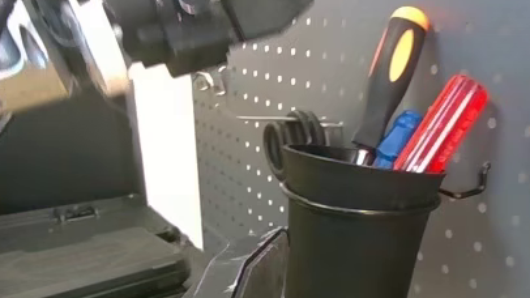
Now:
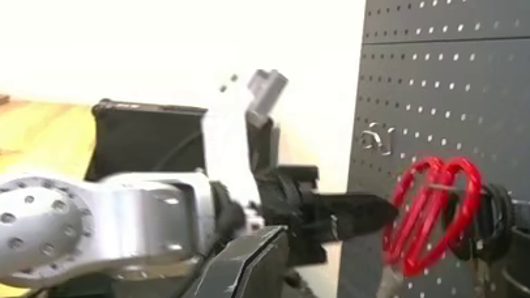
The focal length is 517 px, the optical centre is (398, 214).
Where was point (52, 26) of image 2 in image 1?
out of view
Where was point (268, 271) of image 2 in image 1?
on the gripper
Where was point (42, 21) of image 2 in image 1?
out of view
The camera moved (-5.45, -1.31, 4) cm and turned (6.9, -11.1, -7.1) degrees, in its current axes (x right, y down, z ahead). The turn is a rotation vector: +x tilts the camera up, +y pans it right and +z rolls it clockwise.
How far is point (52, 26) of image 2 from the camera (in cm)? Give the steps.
Match in image 1: out of view, so can't triangulate
Depth ≈ 127.7 cm
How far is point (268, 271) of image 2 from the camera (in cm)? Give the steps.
Match in image 1: it moves with the camera, so can't triangulate
Depth ≈ 11.0 cm
